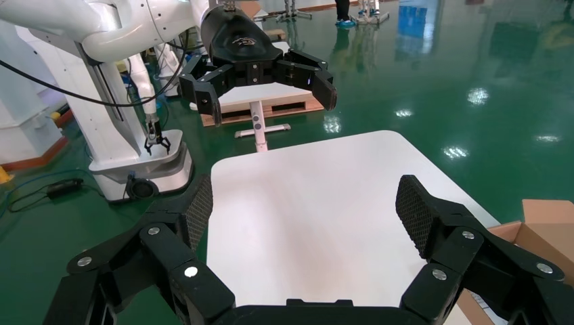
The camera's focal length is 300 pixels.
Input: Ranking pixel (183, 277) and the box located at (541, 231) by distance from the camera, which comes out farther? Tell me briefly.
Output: The box located at (541, 231) is more distant.
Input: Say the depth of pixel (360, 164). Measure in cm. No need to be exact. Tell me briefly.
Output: Estimated at 78 centimeters.
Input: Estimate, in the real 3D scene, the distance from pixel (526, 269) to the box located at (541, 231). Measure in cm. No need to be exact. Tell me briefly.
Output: About 55 centimeters.
